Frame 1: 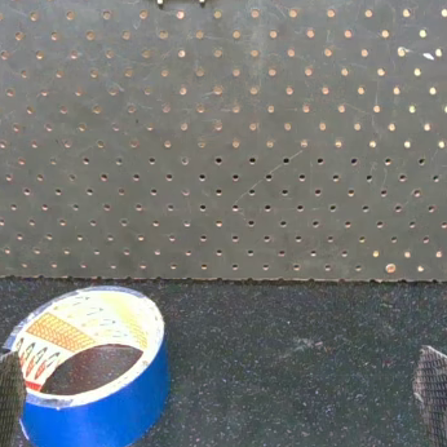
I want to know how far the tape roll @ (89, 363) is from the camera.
Approximately 11.3 inches.
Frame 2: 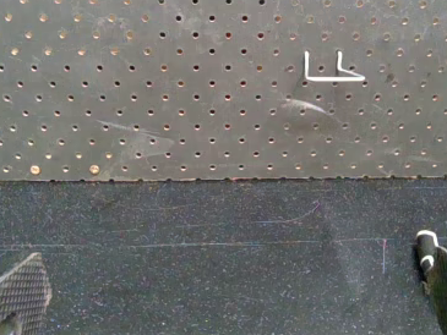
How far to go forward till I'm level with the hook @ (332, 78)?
About 8.7 inches along the axis.
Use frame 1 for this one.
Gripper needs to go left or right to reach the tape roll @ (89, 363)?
I'm going with left.
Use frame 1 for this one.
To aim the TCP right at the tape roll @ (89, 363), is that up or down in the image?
Go down.
